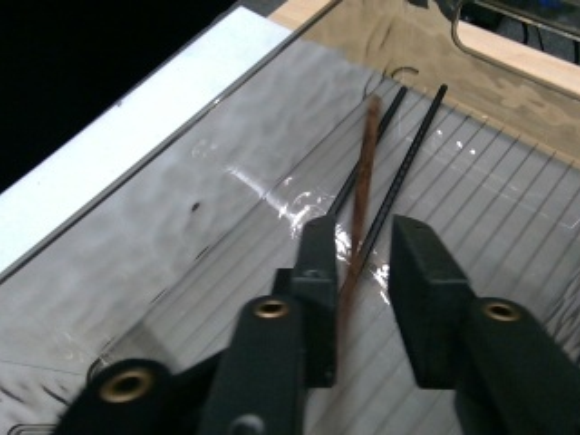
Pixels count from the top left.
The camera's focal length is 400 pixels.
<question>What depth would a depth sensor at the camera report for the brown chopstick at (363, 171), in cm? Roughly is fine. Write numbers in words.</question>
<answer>twenty-two centimetres</answer>
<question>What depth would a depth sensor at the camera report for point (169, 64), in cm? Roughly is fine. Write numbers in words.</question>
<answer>thirty centimetres</answer>
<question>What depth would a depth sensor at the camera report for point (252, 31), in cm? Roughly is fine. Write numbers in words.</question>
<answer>thirty centimetres</answer>
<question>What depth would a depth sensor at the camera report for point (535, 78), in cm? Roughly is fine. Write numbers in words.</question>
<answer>nineteen centimetres</answer>
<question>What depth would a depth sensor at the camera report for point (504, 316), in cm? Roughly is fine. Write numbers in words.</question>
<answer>six centimetres</answer>
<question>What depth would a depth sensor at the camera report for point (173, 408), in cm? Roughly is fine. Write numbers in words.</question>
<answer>six centimetres</answer>
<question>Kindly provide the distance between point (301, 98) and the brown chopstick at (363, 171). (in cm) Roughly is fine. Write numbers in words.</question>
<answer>five centimetres</answer>
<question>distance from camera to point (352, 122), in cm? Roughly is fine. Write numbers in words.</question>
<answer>twenty-four centimetres</answer>
